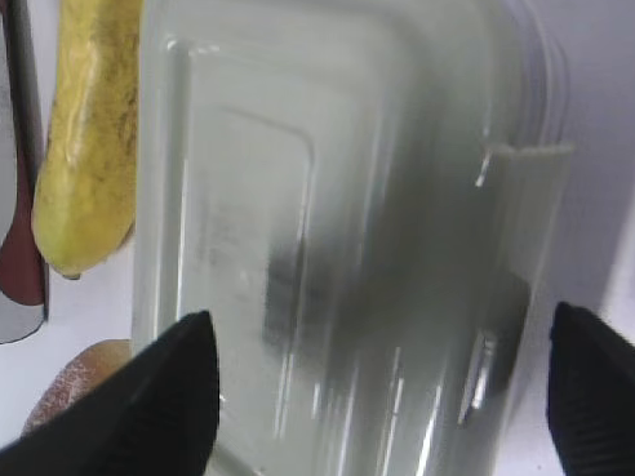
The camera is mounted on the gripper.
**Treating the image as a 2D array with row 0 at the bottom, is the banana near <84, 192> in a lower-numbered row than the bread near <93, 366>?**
No

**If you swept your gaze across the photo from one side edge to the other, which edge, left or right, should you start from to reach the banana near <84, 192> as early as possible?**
Left

